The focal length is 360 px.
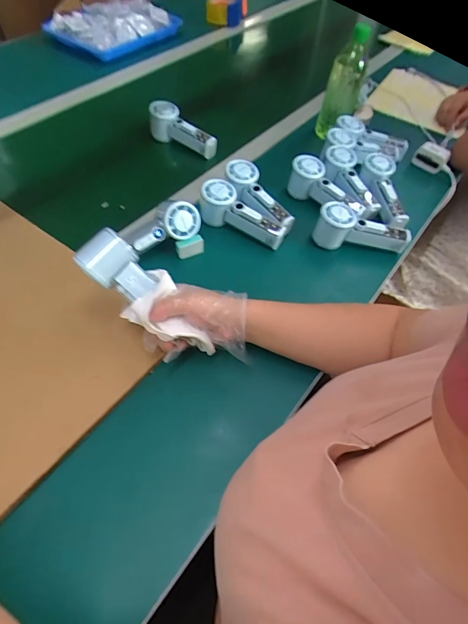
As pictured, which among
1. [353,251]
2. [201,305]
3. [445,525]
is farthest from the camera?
[353,251]

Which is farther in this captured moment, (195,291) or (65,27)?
(65,27)

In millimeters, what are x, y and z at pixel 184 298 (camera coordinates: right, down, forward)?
(-57, -15, 424)

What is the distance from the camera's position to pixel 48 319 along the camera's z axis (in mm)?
492

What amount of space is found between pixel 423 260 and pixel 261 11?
1.073 m

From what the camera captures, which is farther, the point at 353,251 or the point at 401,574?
the point at 353,251

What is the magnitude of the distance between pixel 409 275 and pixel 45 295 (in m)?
0.813

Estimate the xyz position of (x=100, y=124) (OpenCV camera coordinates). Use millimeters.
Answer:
(-279, -393, 764)

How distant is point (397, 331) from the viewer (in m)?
0.435

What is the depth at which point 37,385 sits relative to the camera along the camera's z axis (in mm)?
508

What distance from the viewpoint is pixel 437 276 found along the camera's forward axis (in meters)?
0.893

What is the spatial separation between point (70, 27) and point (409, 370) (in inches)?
46.59

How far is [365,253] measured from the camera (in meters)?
0.625

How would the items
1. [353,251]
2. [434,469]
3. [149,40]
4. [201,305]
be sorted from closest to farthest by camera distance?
[434,469] → [201,305] → [353,251] → [149,40]

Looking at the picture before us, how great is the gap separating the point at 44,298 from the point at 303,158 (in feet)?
1.578

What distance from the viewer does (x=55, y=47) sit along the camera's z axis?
104.6 centimetres

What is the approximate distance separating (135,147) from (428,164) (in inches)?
23.90

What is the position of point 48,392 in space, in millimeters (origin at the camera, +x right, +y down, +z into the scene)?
(-261, 113, 511)

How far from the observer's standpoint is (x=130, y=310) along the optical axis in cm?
44.1

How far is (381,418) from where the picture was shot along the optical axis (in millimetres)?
268

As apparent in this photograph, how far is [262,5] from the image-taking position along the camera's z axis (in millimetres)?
1259

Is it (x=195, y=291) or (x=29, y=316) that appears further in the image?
(x=29, y=316)

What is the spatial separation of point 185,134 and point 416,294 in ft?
2.235
